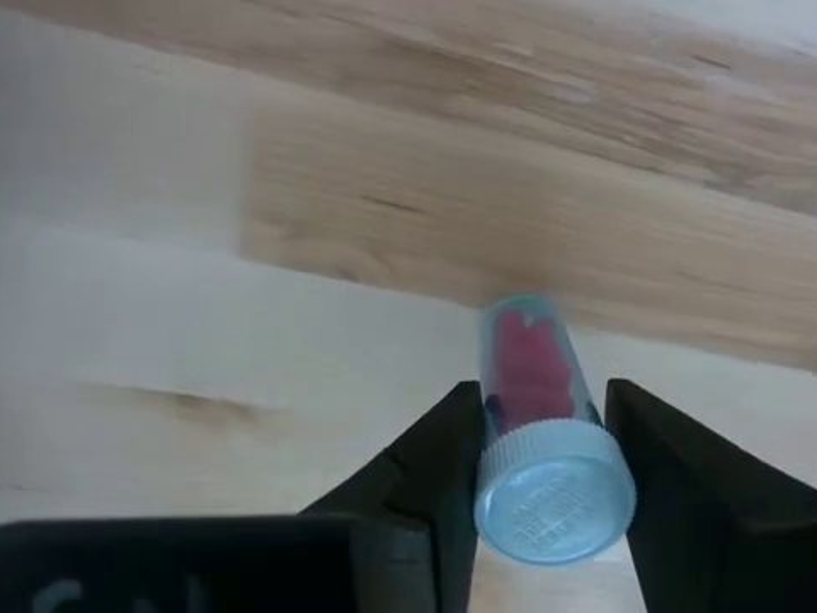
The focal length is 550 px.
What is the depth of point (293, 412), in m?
0.156
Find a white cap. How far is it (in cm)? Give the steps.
Pixel: (555, 504)
Opposite edges: (477, 492), (634, 492)
Span in pixels = 634 − 477 = 157 px
Physical span ≈ 2.3 cm
Distance from the camera = focal length × physical span / span in pixels = 550 × 2.3 / 157 = 8.1 cm
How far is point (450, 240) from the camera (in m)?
0.136
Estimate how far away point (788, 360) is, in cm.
15.9
